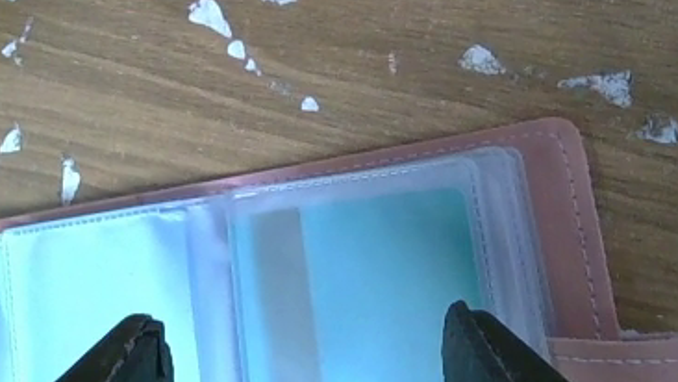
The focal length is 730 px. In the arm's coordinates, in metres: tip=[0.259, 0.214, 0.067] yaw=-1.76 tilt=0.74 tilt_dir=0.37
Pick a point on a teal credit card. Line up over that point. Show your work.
Teal credit card: pixel (349, 286)
Spot straight below the gripper: (404, 315)
Gap right in the image ≈ -0.011 m
Gap up in the image ≈ 0.005 m
Image right, in the arm's axes = (cos(yaw), sin(yaw)) = (cos(-1.76), sin(-1.76)) = (-0.188, -0.982)
Image up, in the arm's axes = (-sin(yaw), cos(yaw)) = (0.982, -0.188)
Move = gap right × image right + gap up × image up = -0.011 × (-0.188, -0.982) + 0.005 × (0.982, -0.188) = (0.007, 0.010) m
Goal = tip + move = (0.259, 0.214) + (0.007, 0.010) = (0.266, 0.224) m
Distance to move = √(0.007² + 0.010²) = 0.012 m
Lined up already (within 0.02 m)? 0.012 < 0.02, so yes
